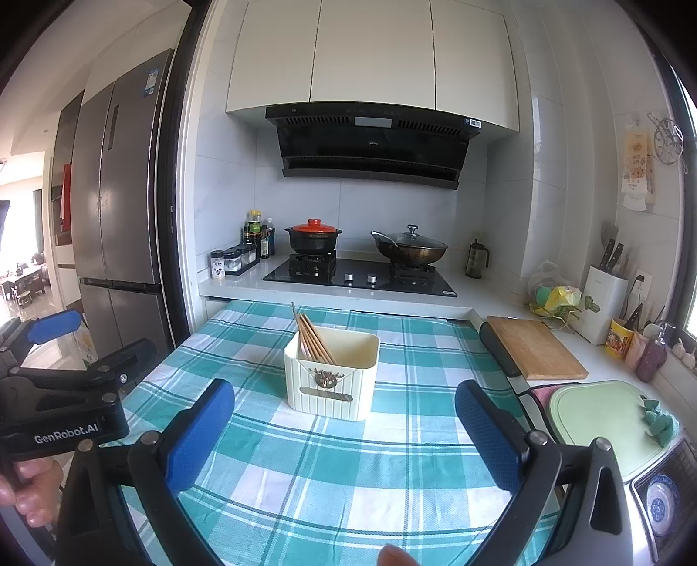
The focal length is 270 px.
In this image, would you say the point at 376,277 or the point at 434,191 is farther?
the point at 434,191

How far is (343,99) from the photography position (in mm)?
837

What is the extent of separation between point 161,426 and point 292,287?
67.7cm

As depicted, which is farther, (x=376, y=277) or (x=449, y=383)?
(x=376, y=277)

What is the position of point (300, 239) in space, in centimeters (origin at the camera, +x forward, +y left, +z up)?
(111.2, 18.4, 26.2)

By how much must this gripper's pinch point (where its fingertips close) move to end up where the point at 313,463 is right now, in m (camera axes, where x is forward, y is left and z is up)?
(0.244, 0.050, -0.226)

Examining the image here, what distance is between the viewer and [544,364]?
50.2cm

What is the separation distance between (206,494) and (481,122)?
140.0 centimetres

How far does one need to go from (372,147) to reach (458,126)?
16.49 inches

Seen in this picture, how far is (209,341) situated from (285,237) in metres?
0.90

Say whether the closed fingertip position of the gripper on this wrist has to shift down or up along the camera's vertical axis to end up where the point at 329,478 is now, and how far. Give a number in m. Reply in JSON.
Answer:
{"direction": "down", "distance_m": 0.238}

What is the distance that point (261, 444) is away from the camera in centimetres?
39.8

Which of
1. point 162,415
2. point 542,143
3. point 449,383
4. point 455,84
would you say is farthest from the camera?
point 455,84

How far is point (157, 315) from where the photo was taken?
3.171 feet

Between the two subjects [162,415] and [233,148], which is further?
[233,148]

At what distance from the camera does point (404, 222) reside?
1.36 metres

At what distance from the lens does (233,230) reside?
3.949 ft

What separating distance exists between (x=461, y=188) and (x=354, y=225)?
63.2 cm

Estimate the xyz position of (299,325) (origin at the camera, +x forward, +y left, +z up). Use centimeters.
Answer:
(54.3, 9.2, -5.1)

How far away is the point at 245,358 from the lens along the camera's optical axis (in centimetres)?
63.2

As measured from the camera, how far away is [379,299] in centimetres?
90.7

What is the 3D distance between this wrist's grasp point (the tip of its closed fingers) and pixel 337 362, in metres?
0.44

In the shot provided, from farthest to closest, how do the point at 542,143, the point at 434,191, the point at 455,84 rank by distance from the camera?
1. the point at 434,191
2. the point at 455,84
3. the point at 542,143

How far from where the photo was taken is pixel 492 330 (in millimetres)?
690

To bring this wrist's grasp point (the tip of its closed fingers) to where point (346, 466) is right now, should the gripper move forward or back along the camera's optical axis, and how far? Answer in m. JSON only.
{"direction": "forward", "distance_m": 0.243}

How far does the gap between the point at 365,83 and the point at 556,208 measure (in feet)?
3.01

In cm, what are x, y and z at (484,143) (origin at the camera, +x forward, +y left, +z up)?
(112.5, -76.2, 85.2)
